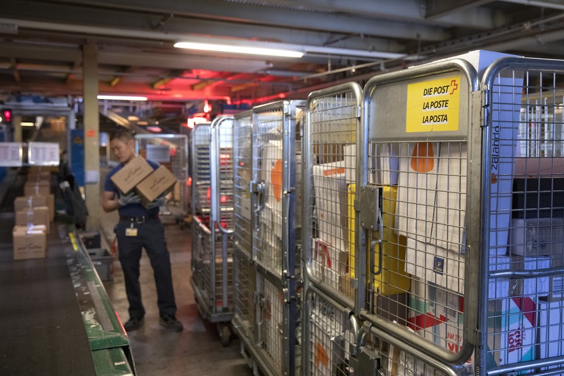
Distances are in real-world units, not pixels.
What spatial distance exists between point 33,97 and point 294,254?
13.3m

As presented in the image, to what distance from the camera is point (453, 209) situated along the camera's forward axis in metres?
1.56

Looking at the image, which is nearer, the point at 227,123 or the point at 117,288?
the point at 227,123

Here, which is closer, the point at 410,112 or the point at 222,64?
the point at 410,112

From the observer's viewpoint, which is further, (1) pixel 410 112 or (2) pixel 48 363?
(2) pixel 48 363

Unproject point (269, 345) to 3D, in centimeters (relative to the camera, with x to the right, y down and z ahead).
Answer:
(-9, 110, 340)

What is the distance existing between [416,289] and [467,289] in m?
0.40

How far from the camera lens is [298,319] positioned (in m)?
3.09

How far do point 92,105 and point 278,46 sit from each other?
345cm

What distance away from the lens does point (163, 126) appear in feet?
65.6

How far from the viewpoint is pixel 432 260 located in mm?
1688

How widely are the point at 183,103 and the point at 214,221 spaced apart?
13271mm

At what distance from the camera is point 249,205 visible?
3.71 meters

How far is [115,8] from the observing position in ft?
20.8

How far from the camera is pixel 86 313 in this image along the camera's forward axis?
9.39ft

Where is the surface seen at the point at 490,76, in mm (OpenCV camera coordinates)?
(595, -319, 1397)

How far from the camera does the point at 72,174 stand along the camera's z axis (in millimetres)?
8047

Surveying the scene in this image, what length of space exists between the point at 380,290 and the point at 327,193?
595 mm

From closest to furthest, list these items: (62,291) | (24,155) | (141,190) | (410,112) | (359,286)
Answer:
1. (410,112)
2. (359,286)
3. (62,291)
4. (141,190)
5. (24,155)

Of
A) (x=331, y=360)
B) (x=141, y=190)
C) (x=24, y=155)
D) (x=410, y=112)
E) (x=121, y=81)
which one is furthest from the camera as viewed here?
(x=121, y=81)

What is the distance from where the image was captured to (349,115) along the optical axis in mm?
2234

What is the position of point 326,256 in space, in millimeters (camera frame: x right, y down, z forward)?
(225, 343, 2459)

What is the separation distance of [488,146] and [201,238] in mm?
4047
